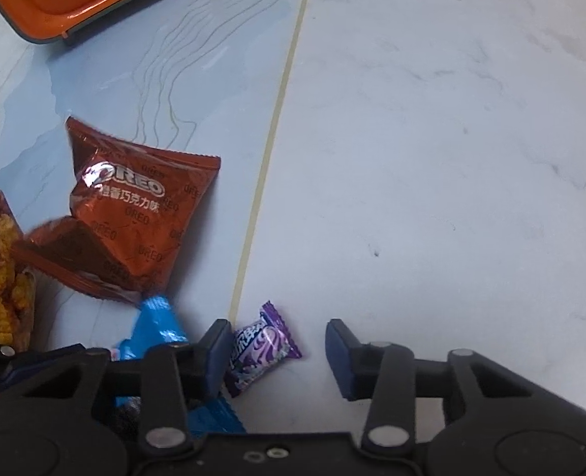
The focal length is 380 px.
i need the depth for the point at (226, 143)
21.3 centimetres
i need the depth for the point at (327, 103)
21.7 centimetres
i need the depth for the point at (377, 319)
17.1 centimetres
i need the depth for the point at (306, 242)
18.7 centimetres
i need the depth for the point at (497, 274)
17.1 centimetres
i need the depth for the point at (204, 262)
18.8 centimetres
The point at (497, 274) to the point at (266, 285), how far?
11.7 centimetres
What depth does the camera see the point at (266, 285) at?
18.1 centimetres
